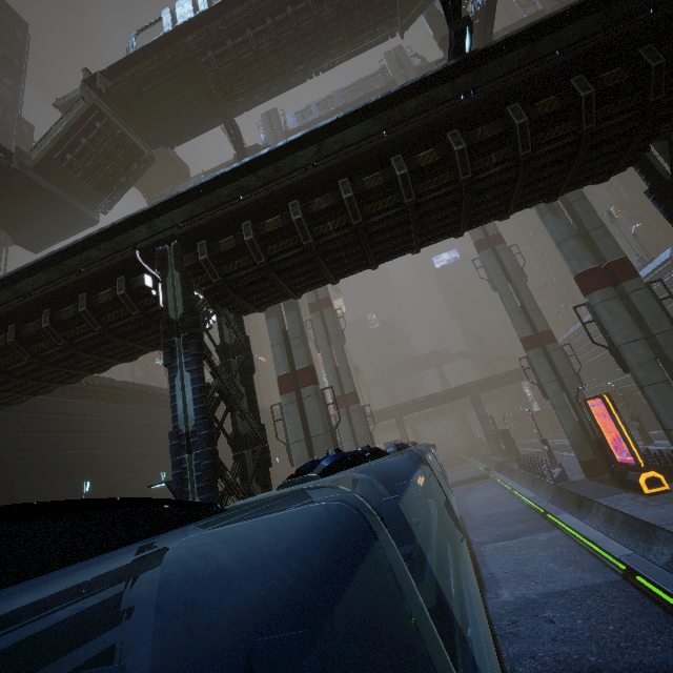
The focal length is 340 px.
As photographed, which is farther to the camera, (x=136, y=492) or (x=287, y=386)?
(x=136, y=492)

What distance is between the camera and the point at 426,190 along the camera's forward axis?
8.14 meters

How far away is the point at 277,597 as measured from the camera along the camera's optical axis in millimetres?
2697

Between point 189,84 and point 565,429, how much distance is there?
33.7 m

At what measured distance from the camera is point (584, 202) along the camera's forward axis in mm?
16297

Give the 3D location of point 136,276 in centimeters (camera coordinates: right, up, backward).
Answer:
(-573, 173, -962)

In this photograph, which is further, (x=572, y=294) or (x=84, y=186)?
(x=572, y=294)

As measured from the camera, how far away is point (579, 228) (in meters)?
16.4

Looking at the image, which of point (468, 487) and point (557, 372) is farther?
point (468, 487)

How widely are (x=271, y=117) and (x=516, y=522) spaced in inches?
1807

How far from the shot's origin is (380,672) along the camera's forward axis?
238 centimetres

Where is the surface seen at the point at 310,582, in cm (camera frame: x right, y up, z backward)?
(-20, -194, -266)

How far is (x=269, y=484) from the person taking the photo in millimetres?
9773

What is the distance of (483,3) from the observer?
17281mm

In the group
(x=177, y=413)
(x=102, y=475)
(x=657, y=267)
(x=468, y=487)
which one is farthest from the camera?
(x=468, y=487)

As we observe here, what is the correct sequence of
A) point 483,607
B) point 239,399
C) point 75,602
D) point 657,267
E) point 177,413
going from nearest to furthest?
point 177,413, point 239,399, point 483,607, point 75,602, point 657,267

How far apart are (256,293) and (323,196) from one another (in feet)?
11.3

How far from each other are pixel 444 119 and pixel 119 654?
900 inches

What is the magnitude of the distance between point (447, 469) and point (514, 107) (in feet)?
225

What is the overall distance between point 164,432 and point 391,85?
138ft

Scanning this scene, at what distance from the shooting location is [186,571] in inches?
116

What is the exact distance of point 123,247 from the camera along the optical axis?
962cm

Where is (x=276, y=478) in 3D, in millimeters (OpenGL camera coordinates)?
(-6699, -15786, -37281)
